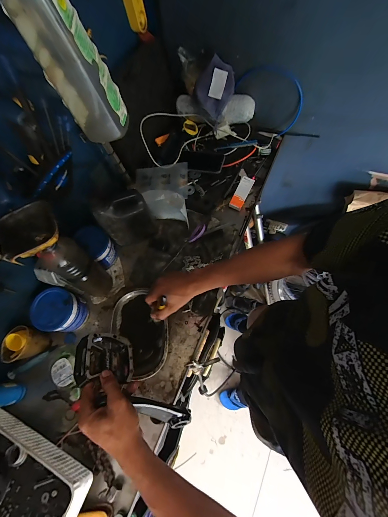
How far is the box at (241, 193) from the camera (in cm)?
72.5
